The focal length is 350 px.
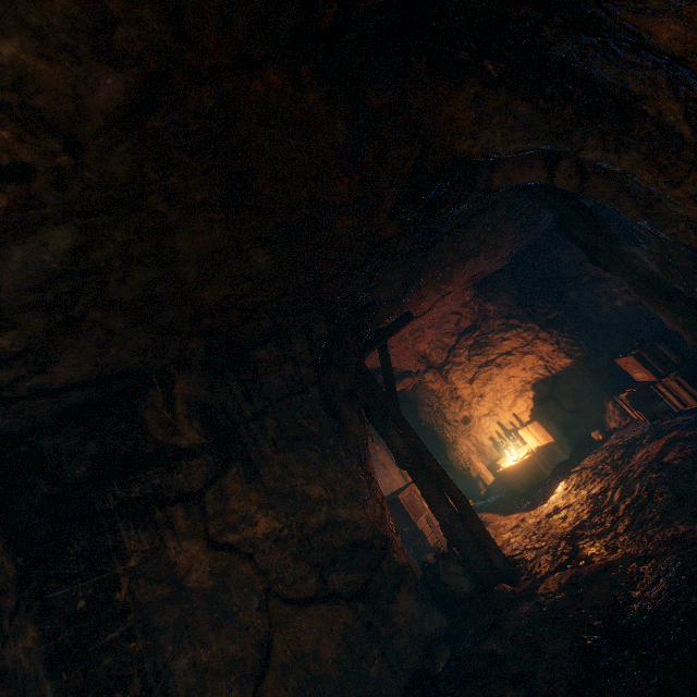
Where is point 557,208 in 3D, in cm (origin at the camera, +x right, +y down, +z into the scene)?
(310, -208, 518)

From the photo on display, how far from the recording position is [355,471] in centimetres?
549

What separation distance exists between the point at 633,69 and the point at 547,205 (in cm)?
347

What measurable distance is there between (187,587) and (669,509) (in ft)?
18.2

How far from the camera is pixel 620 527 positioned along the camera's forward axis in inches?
180

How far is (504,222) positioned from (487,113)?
4064 mm

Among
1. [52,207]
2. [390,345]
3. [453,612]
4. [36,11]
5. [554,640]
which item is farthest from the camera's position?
[390,345]

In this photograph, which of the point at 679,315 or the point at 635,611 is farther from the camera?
the point at 679,315

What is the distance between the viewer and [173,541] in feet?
11.6

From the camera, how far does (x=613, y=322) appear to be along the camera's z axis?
8.05 m

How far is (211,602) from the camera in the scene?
3443mm

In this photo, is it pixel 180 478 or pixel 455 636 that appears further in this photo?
pixel 455 636

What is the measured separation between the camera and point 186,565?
3500 mm

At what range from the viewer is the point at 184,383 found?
416cm

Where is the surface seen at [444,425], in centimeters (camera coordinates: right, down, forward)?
(280, 223, 1011)

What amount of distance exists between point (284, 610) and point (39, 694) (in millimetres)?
2078

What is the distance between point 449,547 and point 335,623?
2596 millimetres

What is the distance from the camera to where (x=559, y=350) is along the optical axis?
27.9ft

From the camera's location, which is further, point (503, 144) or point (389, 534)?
point (389, 534)

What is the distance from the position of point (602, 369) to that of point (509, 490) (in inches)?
142

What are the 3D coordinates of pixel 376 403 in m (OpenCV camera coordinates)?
(0.48, 0.96, 6.09)

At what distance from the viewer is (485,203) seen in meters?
5.44

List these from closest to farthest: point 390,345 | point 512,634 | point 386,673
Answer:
point 512,634 → point 386,673 → point 390,345
